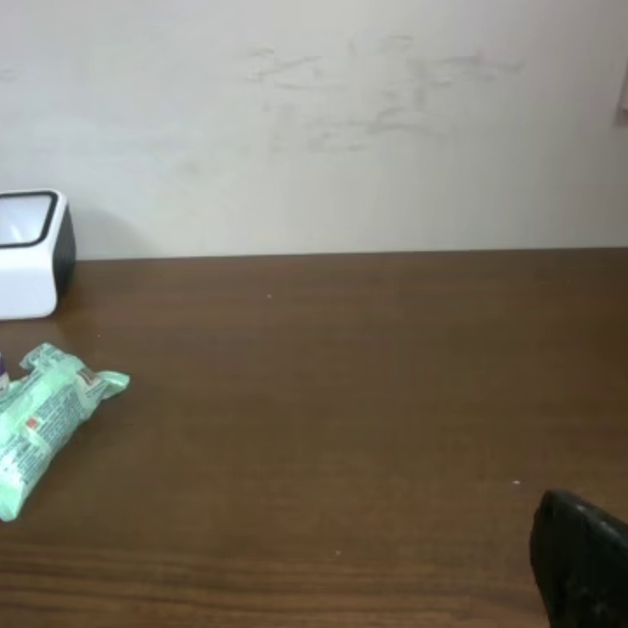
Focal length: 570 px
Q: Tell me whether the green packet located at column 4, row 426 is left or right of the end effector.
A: Left
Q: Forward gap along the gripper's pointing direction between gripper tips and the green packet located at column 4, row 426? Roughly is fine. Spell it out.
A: Nineteen centimetres
